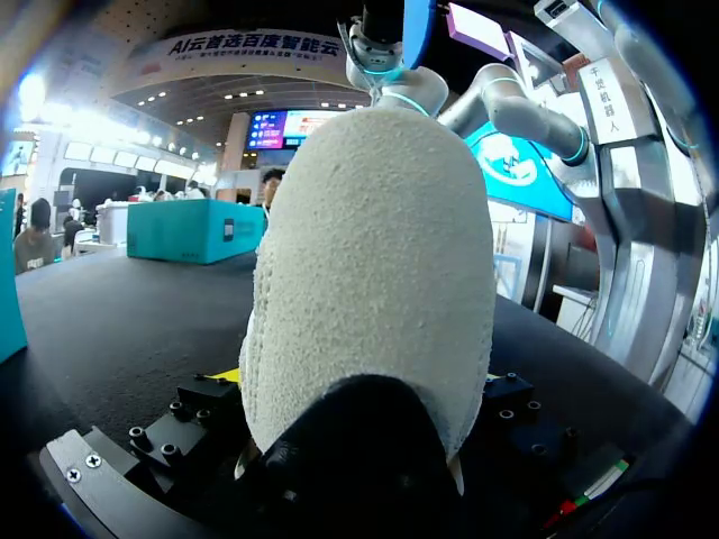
How much distance separates the camera from pixel 201,174, in meters? around 5.24 m
Between pixel 187,166 and pixel 187,220, how far is it, in meters? around 7.06 m
Could you estimate how far pixel 197,323 is from the camera, in meters? around 0.19 m
Pixel 501,323 and pixel 506,191: distance, in meters? around 1.51 m
Could you estimate how far pixel 187,220 is from the camera, in meters? around 0.40 m
How far is pixel 223,113 from where the picture was taken, in meters? around 4.98 m
Checking: how far is pixel 187,166 from my camera right now, in meters? around 4.96 m
